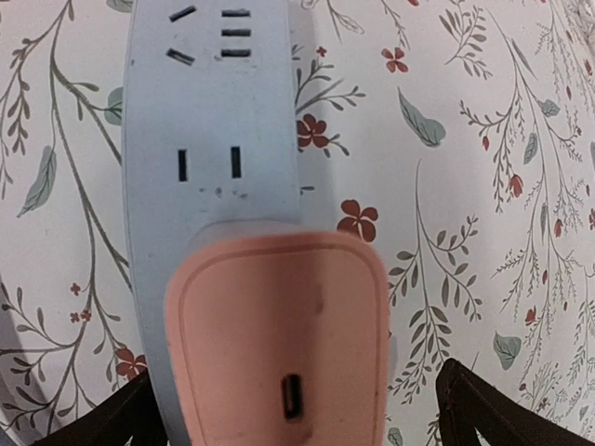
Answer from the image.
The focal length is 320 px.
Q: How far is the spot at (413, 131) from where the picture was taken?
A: About 11.7cm.
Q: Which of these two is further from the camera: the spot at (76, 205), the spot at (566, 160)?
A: the spot at (566, 160)
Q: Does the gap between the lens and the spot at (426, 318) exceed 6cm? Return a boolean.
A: true
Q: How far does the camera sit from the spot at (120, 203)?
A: Maybe 9.1cm.
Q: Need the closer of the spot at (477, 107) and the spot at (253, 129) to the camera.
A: Should be the spot at (253, 129).
